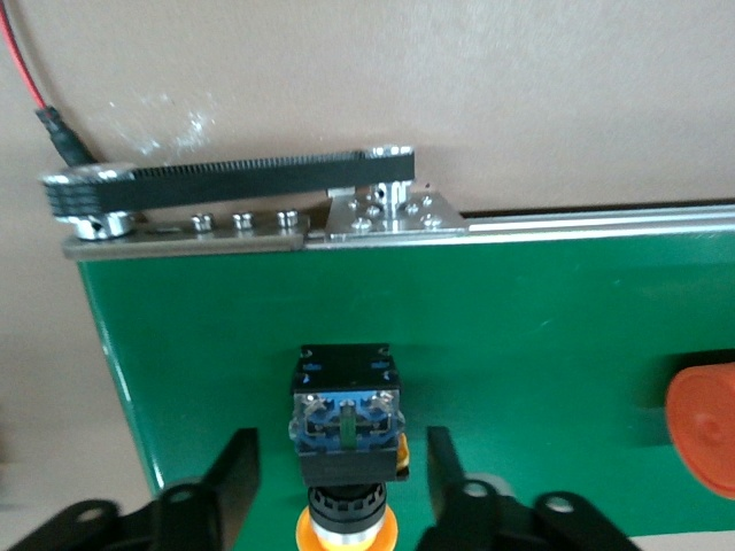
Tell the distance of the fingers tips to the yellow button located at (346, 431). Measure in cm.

The gap between the jaw tips and the yellow button located at (346, 431) is about 2.7cm.

